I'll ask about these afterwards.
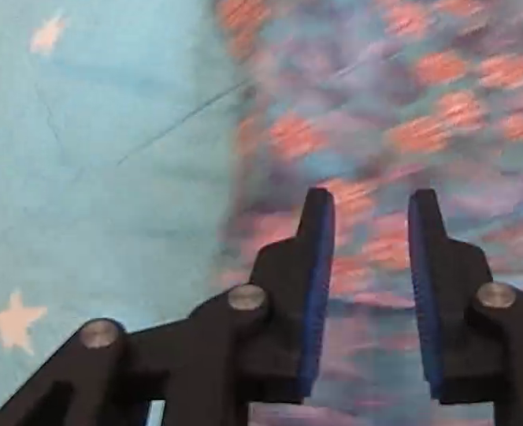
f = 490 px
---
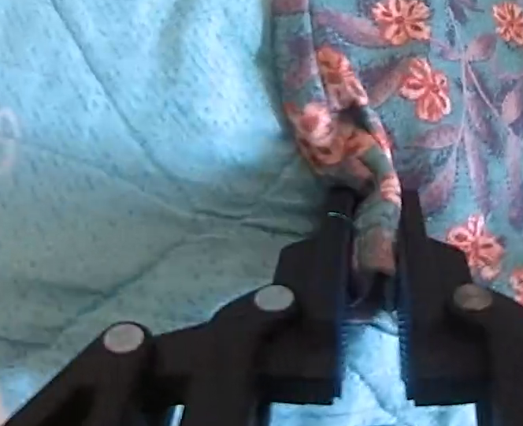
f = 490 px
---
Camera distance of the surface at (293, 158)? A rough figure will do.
The surface at (293, 158) sits about 117 mm away.
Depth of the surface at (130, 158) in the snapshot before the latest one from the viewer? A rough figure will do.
About 178 mm.
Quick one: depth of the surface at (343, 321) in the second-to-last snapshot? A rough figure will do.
135 mm from the camera.
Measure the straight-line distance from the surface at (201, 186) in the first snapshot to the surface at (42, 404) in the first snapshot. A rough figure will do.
It's about 112 mm.
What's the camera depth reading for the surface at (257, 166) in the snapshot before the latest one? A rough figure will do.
About 162 mm from the camera.
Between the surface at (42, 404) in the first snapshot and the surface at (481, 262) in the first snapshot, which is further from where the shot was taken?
It's the surface at (481, 262) in the first snapshot.
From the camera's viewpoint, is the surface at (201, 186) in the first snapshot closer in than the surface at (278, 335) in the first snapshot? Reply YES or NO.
NO
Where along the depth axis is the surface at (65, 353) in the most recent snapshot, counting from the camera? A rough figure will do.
The surface at (65, 353) in the most recent snapshot sits about 94 mm away.
